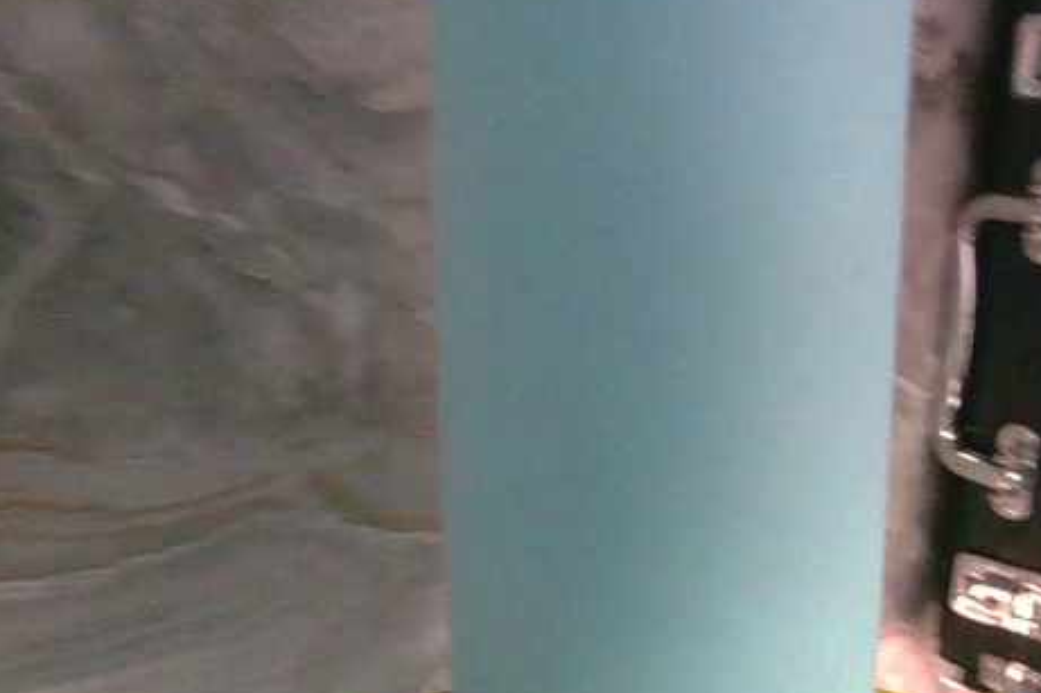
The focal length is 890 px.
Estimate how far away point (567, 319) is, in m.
0.05
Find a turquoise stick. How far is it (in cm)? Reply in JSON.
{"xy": [674, 34], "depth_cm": 4.6}
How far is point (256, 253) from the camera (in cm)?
13.0
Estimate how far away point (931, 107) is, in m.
0.29
